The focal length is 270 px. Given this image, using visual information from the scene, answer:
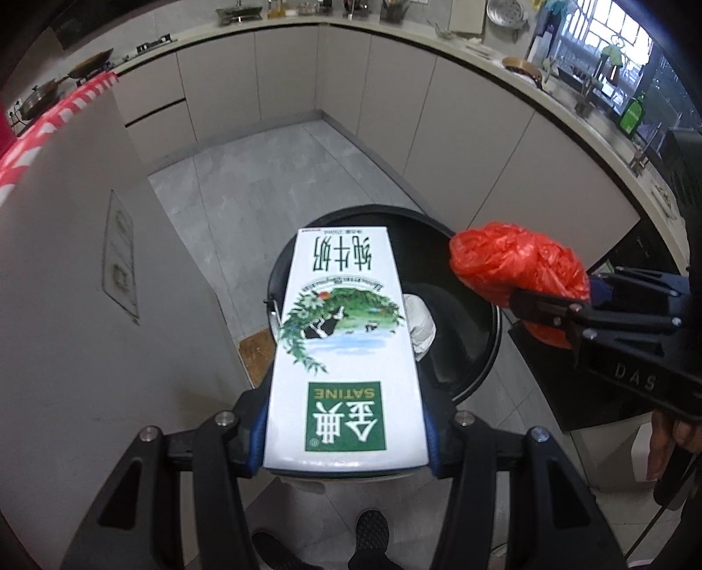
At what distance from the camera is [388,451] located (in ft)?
0.237

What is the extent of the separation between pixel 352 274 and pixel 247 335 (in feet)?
2.824

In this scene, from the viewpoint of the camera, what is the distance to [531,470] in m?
0.049

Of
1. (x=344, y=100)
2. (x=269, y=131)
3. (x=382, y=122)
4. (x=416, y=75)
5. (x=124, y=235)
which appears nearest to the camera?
(x=124, y=235)

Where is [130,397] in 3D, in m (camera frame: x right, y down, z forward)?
(-0.193, 0.090, 0.176)

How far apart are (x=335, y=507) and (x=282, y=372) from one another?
0.862m

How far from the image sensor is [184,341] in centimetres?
40.5

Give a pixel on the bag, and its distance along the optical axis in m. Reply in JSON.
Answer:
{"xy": [517, 272], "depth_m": 0.122}

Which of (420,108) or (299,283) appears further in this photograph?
(420,108)

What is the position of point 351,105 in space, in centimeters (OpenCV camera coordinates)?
(5.0, -110.3, 124.4)

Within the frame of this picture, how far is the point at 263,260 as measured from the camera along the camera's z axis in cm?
104.4

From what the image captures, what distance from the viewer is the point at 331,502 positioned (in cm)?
67.6

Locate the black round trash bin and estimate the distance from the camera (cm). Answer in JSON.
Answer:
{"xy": [478, 350], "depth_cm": 26.3}

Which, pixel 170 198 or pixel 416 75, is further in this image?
pixel 170 198

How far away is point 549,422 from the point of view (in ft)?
2.674

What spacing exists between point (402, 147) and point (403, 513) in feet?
4.926

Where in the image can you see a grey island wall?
(66, 272)

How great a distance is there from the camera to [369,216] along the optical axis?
0.304 meters

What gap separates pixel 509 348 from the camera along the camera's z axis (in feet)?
3.149

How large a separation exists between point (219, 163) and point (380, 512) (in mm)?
1831
